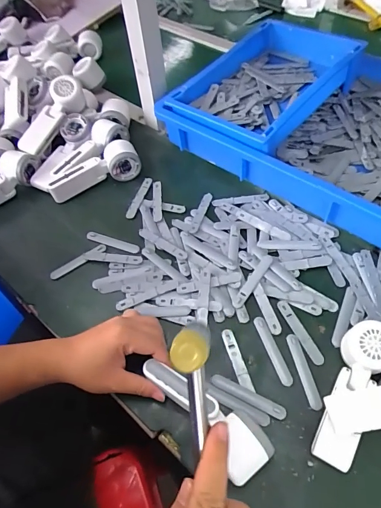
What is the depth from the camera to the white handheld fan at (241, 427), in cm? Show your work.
Edges: (149, 358), (249, 480)
True size parallel to the image plane ≈ 18.0 cm
Apparent size = √((249 - 149)² + (480 - 358)²) = 158 px
Focal length ≈ 360 px
Depth = focal length × true size / apparent size = 360 × 18.0 / 158 = 41.0 cm
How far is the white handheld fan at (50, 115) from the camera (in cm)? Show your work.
Edges: (75, 78), (32, 156)
True size parallel to the image plane ≈ 17.6 cm
Apparent size = √((75 - 32)² + (156 - 78)²) = 89 px
Depth = focal length × true size / apparent size = 360 × 17.6 / 89 = 71.2 cm
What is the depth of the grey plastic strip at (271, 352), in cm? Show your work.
Edges: (257, 317), (290, 386)
True size parallel to the image plane ≈ 10.2 cm
Apparent size = √((290 - 257)² + (386 - 317)²) = 76 px
Depth = focal length × true size / apparent size = 360 × 10.2 / 76 = 48.3 cm
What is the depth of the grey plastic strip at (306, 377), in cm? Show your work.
Edges: (290, 334), (318, 410)
True size parallel to the image plane ≈ 10.5 cm
Apparent size = √((318 - 290)² + (410 - 334)²) = 81 px
Depth = focal length × true size / apparent size = 360 × 10.5 / 81 = 46.7 cm
